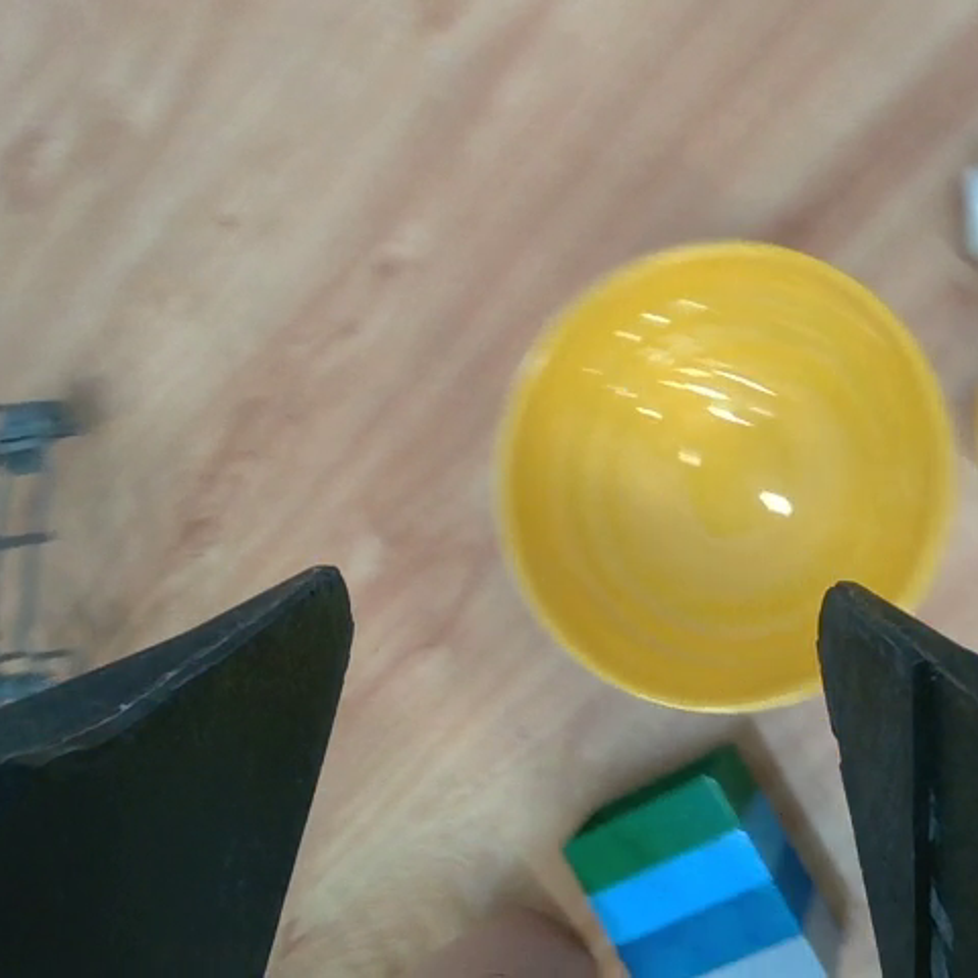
Relative to the hand, does the yellow bowl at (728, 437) fall on the left or right?
Answer:
The answer is right.
Camera distance of the yellow bowl? Use cm.
Answer:
24.8 cm from the camera.
